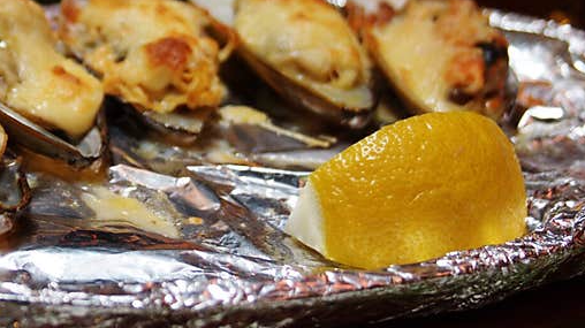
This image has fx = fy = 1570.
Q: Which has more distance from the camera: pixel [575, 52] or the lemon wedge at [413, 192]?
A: pixel [575, 52]
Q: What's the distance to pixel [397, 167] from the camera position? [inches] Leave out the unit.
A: 16.8
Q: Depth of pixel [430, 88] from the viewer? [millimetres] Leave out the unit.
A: 523
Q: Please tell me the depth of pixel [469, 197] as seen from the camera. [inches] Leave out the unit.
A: 17.0
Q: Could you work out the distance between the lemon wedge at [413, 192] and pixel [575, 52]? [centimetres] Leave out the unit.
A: 18.9
